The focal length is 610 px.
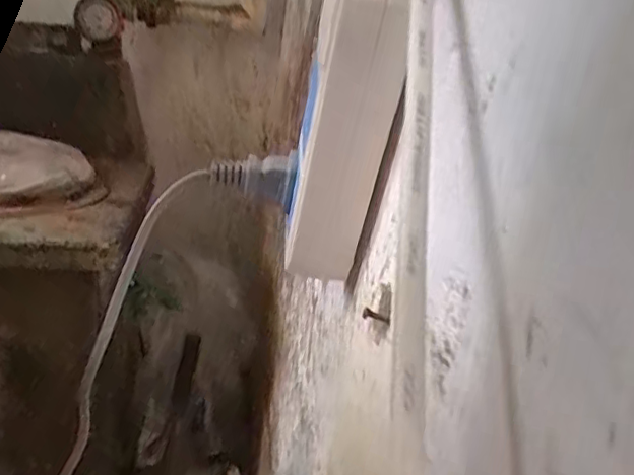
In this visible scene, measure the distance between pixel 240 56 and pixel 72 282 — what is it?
1.790 ft

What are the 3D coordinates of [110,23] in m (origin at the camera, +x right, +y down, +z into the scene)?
(-0.264, -0.273, 0.786)

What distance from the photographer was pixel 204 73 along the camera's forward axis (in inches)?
36.79

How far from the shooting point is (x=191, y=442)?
773 millimetres

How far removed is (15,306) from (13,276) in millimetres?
22

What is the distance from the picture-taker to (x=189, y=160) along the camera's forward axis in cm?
97.3

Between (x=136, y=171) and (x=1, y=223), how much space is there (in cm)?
30.0

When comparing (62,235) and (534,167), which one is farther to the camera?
(62,235)

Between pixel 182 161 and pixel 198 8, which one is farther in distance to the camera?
pixel 182 161

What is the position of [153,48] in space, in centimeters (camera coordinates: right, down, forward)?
(-24.3, -28.2, 91.8)

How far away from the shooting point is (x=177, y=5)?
0.862 meters

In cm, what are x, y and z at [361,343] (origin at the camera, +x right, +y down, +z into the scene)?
(1.8, 4.4, 25.6)

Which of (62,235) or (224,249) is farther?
(224,249)

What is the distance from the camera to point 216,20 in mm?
910

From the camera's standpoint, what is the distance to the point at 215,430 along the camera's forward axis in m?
0.769

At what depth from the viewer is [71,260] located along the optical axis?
0.472m

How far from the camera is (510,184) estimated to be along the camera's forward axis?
13.7 cm

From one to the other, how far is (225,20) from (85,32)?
20.9cm

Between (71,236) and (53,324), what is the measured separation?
7.0 centimetres

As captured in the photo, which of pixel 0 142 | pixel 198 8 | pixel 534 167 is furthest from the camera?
pixel 198 8

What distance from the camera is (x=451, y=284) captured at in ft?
0.559

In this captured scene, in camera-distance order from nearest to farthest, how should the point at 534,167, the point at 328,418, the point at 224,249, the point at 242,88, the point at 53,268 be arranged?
1. the point at 534,167
2. the point at 328,418
3. the point at 53,268
4. the point at 224,249
5. the point at 242,88

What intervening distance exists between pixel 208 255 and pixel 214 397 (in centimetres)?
17.9
